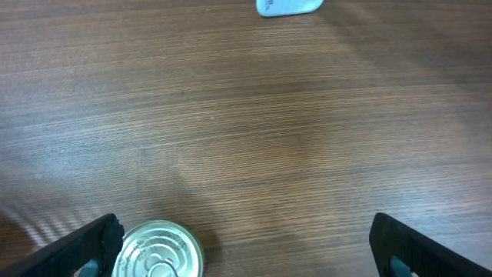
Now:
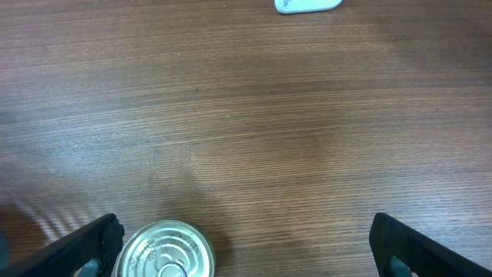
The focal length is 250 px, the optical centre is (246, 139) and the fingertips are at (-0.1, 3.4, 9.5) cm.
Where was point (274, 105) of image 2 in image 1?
[258, 106]
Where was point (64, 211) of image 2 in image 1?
[52, 216]
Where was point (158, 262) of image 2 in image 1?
[147, 262]
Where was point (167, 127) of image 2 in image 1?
[155, 129]
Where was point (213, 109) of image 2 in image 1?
[199, 111]
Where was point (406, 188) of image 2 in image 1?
[385, 182]
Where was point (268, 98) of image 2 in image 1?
[252, 99]
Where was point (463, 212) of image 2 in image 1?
[437, 202]
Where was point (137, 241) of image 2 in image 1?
[126, 242]
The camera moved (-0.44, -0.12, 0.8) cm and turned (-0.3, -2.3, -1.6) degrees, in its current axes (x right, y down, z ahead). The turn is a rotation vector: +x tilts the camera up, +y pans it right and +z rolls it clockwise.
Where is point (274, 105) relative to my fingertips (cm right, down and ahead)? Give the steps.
In image 1: (258, 106)
Lens distortion: small
With the camera's turn undone = (258, 106) rotated by (0.3, 2.3, 1.6) degrees = (269, 105)
Parallax in x = 269 - 274 = -5 px, too small to triangulate
Estimated depth ≈ 27.4 cm
Right of the camera = (x - centre x) · depth / focal length = (274 - 246) · 27.4 / 250 = 3.1 cm
Down from the camera = (y - centre y) · depth / focal length = (105 - 139) · 27.4 / 250 = -3.7 cm
From the fingertips = (right, down, depth) - fingertips = (3.1, -3.7, 27.4) - (-0.1, 3.4, 9.5) = (3.2, -7.1, 17.9) cm
Would closing now pinch that exact spot? no
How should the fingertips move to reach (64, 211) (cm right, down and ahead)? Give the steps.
In image 1: (52, 216)
Lens distortion: small
With the camera's turn undone = (52, 216) rotated by (0.3, 2.3, 1.6) degrees = (66, 207)
Parallax in y = 207 - 211 = -4 px, too small to triangulate
Estimated depth ≈ 23.4 cm
Right of the camera ≈ -17.2 cm
Down from the camera ≈ 6.8 cm
From the fingertips = (right, down, depth) - fingertips = (-17.2, 6.8, 23.4) - (-0.1, 3.4, 9.5) = (-17.1, 3.4, 13.9) cm
Would closing now pinch that exact spot? no
